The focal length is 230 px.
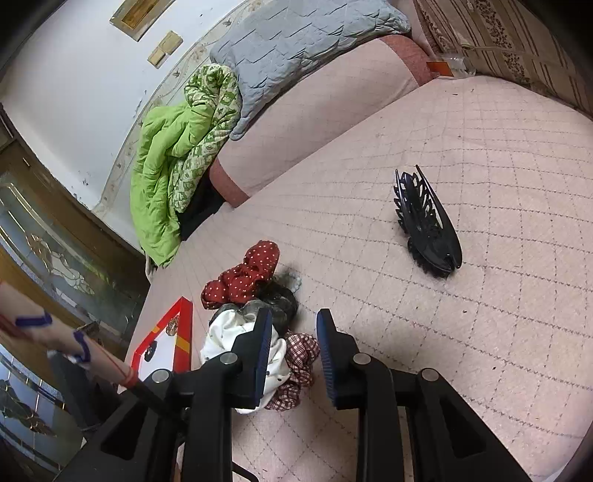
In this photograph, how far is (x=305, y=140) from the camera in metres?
0.56

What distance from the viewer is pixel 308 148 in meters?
0.57

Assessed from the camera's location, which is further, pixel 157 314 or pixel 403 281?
pixel 157 314

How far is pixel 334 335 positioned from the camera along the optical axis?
0.310ft

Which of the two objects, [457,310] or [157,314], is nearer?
[457,310]

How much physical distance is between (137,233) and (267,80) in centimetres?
83.7

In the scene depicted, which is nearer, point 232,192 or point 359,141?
point 359,141

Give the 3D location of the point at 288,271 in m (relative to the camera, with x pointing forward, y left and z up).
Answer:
(0.312, 0.005, -0.022)

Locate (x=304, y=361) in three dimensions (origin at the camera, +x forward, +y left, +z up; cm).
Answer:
(18.2, -1.0, -9.1)

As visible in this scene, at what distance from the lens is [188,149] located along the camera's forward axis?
2.131 feet

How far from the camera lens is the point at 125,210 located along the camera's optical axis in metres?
1.08

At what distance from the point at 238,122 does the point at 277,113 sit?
130mm

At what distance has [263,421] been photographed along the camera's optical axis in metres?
0.18

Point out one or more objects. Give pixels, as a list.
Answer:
- red-framed tray [174, 345]

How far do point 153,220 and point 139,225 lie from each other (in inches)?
5.26

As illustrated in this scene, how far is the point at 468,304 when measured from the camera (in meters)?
0.13

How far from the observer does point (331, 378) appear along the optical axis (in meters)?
0.07

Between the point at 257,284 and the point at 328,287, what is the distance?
3.14 inches
